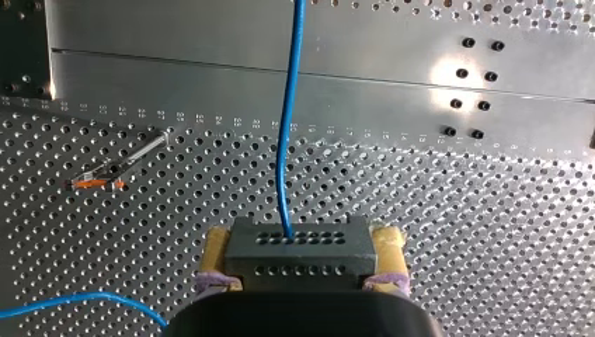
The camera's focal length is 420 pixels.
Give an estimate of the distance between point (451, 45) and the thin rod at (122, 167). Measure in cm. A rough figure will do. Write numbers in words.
thirty-three centimetres
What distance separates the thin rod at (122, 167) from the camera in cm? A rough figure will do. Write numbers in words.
thirty-three centimetres
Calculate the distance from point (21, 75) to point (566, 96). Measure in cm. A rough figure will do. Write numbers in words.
fifty-six centimetres
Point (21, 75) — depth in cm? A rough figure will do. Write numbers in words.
forty-three centimetres
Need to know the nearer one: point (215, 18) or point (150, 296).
point (215, 18)
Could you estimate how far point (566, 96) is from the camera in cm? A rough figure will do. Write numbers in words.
forty-four centimetres
